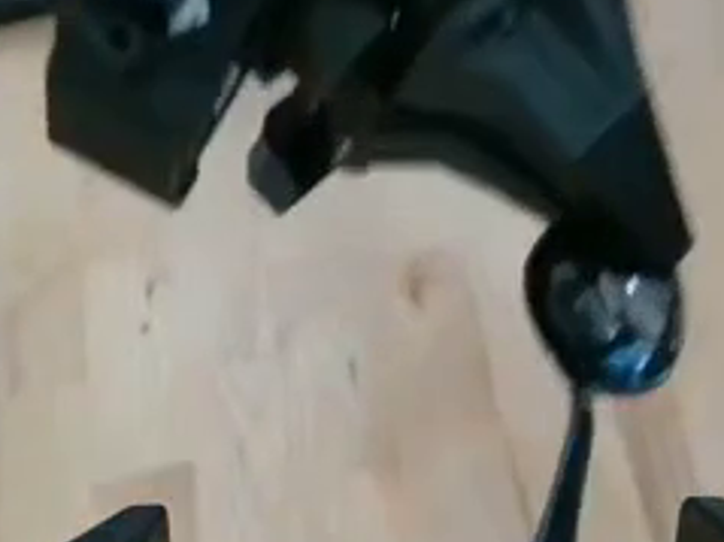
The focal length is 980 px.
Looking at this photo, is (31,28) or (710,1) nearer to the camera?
(710,1)

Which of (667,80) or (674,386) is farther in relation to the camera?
(667,80)

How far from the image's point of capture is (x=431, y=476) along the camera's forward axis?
418 millimetres

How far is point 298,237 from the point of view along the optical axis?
48.2 cm

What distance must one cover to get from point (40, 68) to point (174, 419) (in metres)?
0.234

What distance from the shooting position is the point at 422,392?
1.430 ft

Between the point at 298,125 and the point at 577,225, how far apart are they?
85 millimetres

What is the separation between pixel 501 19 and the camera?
0.677 ft

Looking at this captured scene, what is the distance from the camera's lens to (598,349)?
214 millimetres

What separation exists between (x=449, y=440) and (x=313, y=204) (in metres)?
0.139

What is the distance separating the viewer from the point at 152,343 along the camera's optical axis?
1.538 feet

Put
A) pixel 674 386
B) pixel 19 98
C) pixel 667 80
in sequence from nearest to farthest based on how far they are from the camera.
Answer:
pixel 674 386 → pixel 667 80 → pixel 19 98

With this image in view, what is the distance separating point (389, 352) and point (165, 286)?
118mm

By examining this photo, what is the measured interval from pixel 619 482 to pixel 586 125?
231 mm

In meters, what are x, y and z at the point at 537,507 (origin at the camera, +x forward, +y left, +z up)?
(0.404, -0.073, -0.099)

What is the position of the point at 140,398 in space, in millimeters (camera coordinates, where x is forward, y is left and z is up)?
(456, 105, -60)

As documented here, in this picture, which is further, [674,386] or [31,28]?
[31,28]

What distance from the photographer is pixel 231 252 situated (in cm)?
48.4

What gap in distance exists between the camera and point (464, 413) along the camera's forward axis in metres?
0.428

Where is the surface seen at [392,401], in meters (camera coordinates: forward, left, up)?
(0.436, -0.013, -0.059)

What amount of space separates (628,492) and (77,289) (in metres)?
0.280

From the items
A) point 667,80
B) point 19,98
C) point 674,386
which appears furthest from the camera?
point 19,98

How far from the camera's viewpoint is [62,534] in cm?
43.1
